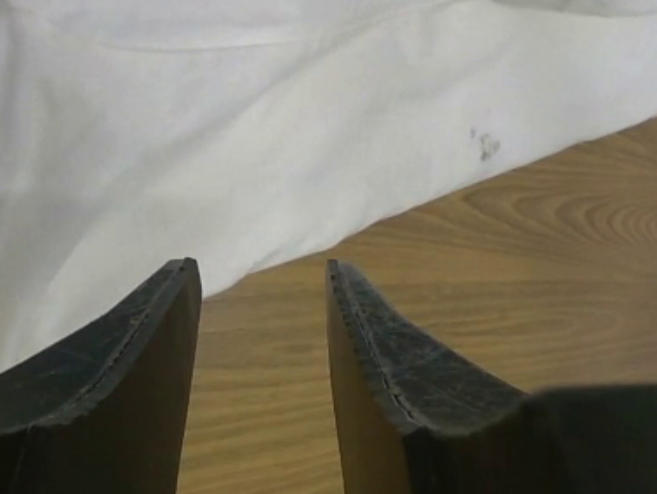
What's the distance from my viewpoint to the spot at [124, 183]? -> 19.7 centimeters
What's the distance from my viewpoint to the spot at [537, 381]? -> 45.6 centimeters
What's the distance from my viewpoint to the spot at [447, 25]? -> 27.2 centimeters
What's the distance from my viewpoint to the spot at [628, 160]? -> 43.3 centimeters
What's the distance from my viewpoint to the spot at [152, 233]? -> 21.1 centimeters
